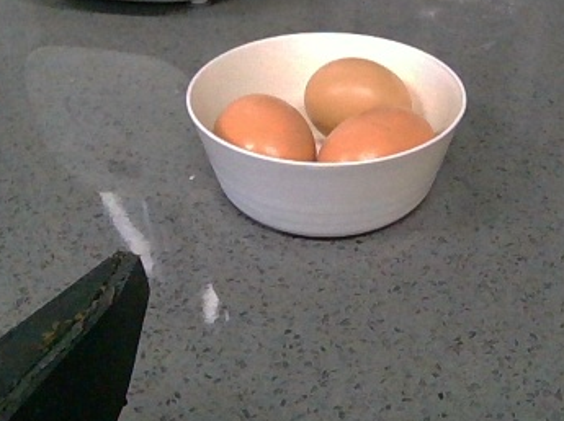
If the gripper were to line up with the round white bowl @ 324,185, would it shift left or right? left
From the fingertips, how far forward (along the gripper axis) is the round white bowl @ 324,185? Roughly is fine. 5 inches
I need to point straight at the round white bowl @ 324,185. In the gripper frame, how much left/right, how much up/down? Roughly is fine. left 1 inch / down 3 inches
